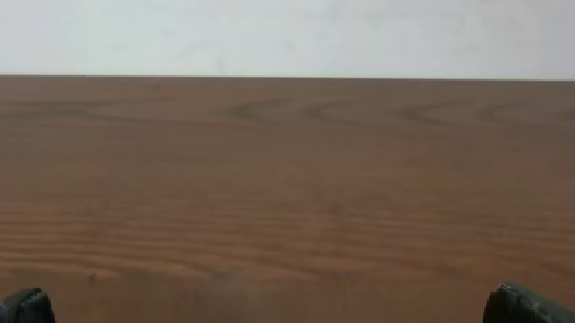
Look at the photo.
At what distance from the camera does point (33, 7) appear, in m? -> About 0.544 meters
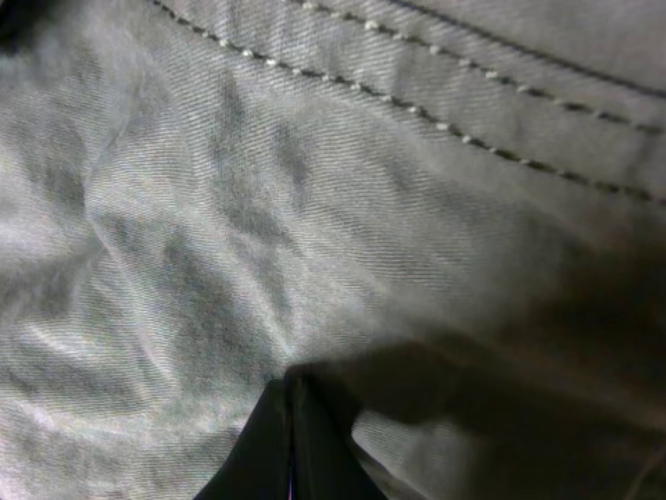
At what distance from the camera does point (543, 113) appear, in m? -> About 0.079 meters
